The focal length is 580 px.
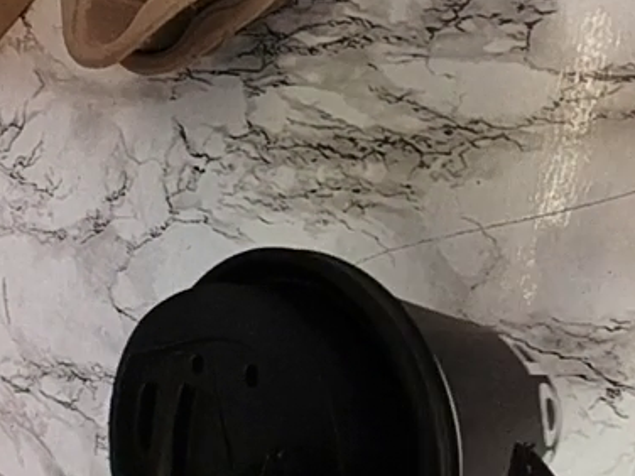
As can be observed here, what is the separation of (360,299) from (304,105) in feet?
0.540

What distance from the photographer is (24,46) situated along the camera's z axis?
33.4cm

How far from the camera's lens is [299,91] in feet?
0.827

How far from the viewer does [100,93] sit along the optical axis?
301 millimetres

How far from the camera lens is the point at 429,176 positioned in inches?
8.97

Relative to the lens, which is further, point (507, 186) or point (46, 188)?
point (46, 188)

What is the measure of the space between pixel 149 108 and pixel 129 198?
0.047 meters

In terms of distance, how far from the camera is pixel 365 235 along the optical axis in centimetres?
23.8

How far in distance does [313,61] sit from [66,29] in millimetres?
111

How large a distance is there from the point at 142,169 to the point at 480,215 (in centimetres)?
16.8

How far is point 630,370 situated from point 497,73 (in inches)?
5.06

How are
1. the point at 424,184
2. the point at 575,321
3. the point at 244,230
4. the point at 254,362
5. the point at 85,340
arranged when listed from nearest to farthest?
the point at 254,362 → the point at 575,321 → the point at 424,184 → the point at 244,230 → the point at 85,340

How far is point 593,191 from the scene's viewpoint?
202mm

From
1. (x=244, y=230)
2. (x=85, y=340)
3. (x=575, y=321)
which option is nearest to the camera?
(x=575, y=321)

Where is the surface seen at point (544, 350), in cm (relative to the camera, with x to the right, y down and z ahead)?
(8.6, 4.4, 20.8)

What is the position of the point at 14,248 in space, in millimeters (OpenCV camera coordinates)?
(-187, 10, 327)

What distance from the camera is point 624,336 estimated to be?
19.6 centimetres

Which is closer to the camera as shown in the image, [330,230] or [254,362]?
[254,362]

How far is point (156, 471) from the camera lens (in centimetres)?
11.5

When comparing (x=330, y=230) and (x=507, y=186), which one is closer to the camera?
(x=507, y=186)

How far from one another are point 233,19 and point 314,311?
15.4 cm

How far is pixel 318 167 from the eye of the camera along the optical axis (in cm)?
24.7

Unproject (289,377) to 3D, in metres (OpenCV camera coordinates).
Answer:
(-0.005, 0.024, 0.098)
